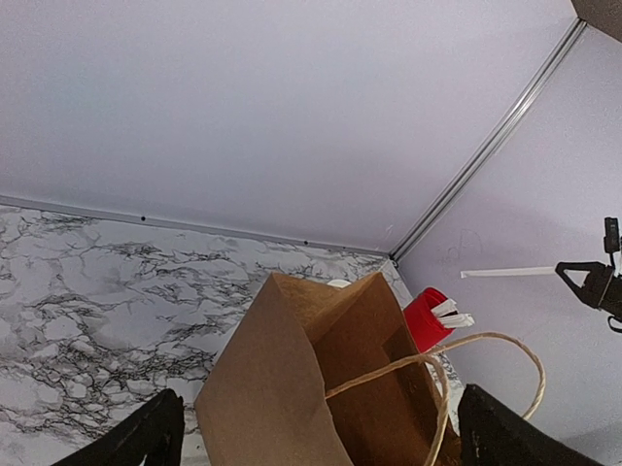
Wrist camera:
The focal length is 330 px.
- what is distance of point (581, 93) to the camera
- 0.595 metres
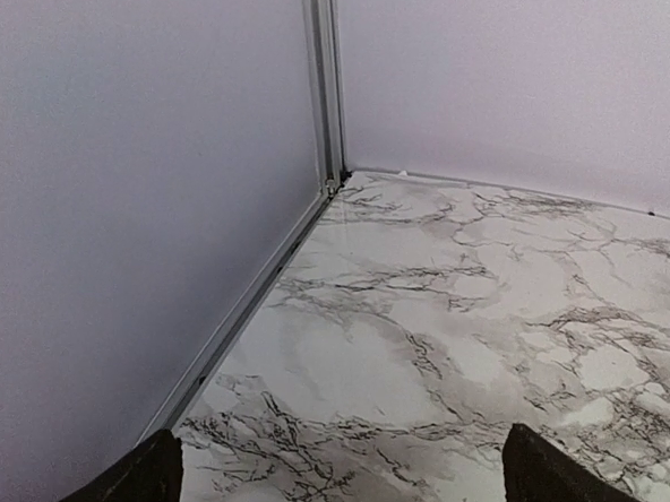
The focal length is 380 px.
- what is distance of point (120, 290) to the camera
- 0.224 metres
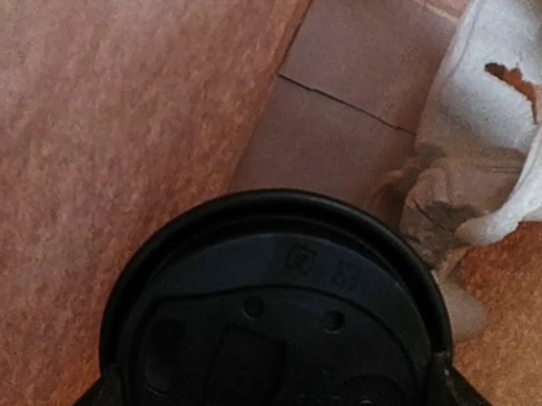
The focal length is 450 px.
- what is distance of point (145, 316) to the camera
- 0.088 metres
